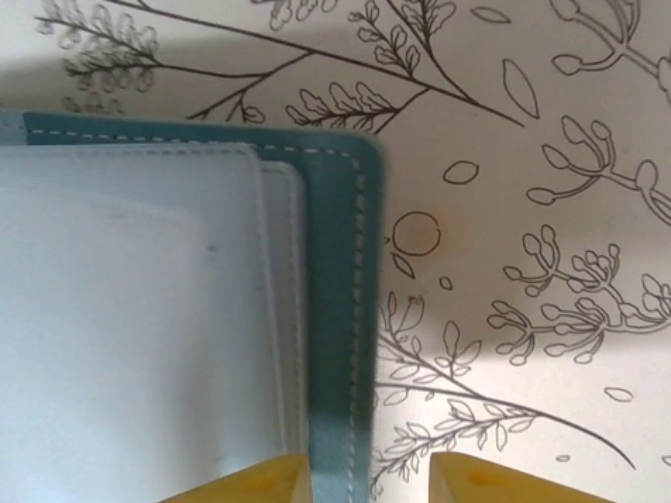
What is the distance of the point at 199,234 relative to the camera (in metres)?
0.095

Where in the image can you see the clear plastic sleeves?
[93,352]

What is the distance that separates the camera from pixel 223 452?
4.37 inches

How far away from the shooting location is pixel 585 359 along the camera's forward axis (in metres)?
0.112

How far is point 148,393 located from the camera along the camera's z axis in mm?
106

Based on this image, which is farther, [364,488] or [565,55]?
[364,488]

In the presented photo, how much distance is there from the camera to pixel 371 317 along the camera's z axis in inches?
4.15

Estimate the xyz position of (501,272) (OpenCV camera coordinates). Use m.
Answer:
(0.032, 0.004, 0.105)

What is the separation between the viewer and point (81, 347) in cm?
10.3

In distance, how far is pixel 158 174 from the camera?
92mm

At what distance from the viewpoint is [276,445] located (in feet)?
0.367

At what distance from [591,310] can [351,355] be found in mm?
49

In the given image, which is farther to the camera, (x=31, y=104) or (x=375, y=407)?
(x=375, y=407)

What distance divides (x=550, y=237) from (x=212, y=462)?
8.1 centimetres

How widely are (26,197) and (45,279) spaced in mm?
15

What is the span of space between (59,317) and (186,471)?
0.040 metres

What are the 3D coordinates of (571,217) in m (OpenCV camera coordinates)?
(0.045, -0.006, 0.101)
